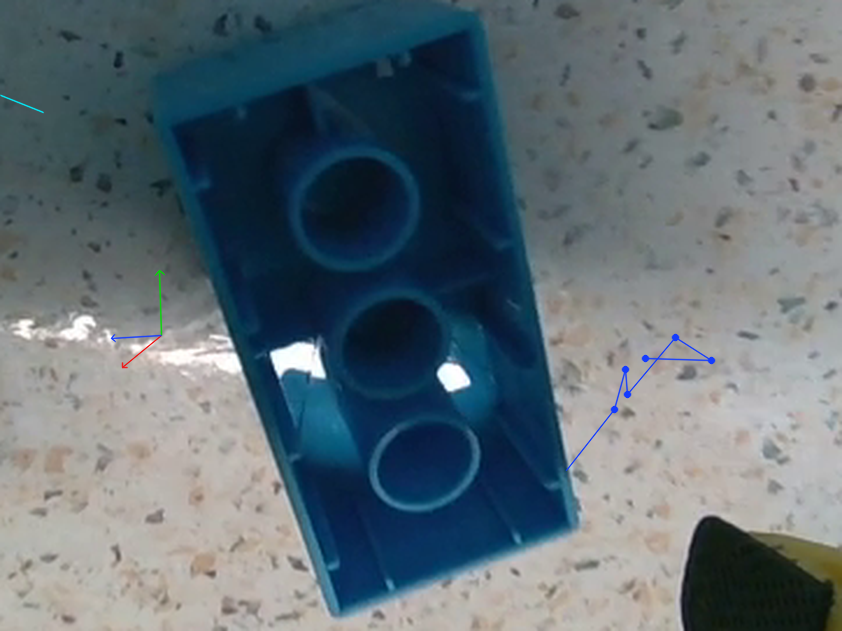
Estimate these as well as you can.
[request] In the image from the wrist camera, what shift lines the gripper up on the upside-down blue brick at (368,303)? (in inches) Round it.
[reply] right 0 inches, up 1 inch
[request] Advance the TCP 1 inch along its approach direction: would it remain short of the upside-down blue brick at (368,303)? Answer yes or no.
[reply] no
